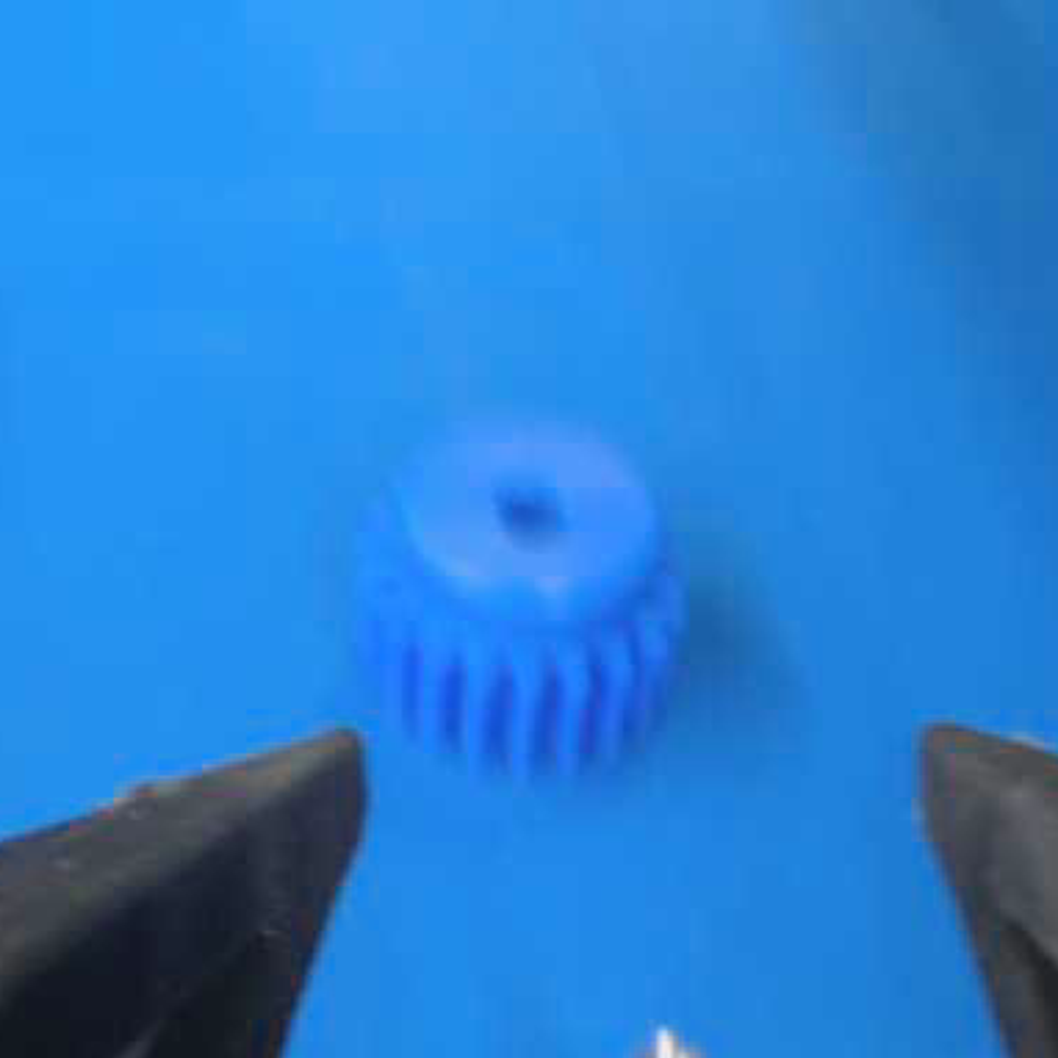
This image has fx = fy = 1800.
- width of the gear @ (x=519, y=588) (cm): 6.1
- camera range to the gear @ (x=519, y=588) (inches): 13.0
